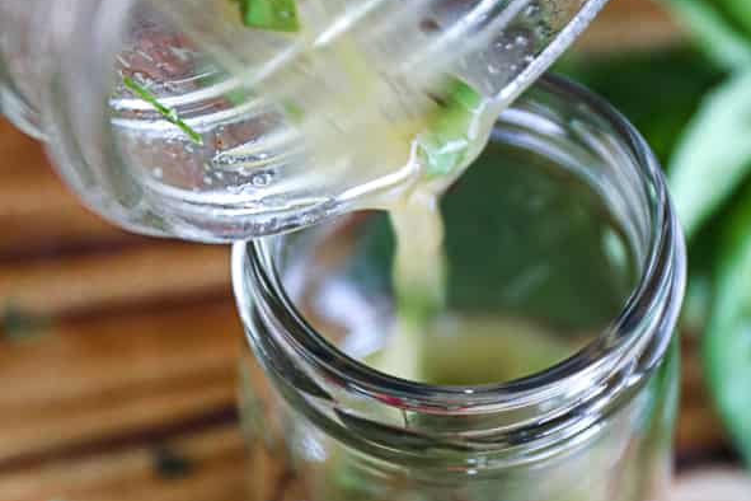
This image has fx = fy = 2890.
spatial distance the jar mouth opening located at (529, 391) to the surface at (203, 150)	49 mm.
depth of the jar mouth opening located at (529, 391)	350 mm.
the surface at (451, 346) depth (from camera)	422 mm.
